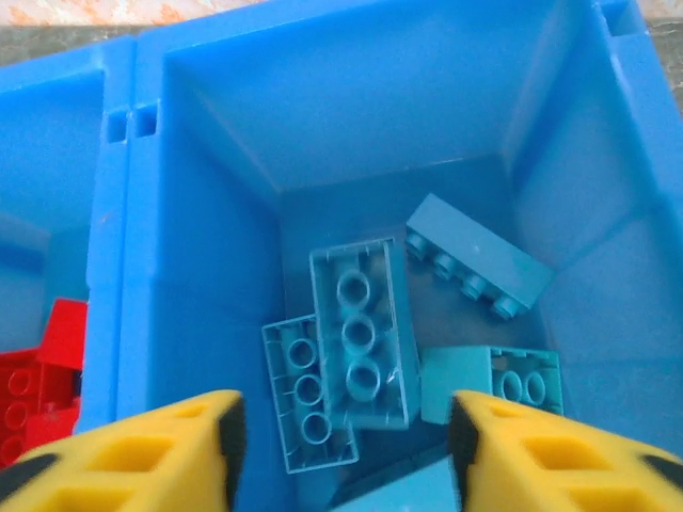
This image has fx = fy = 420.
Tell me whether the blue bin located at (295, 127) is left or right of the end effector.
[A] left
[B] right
[A] left
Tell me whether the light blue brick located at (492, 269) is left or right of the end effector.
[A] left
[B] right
[B] right
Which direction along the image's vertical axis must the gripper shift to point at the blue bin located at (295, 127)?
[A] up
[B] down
[A] up
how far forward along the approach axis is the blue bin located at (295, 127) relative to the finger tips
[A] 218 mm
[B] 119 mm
[B] 119 mm
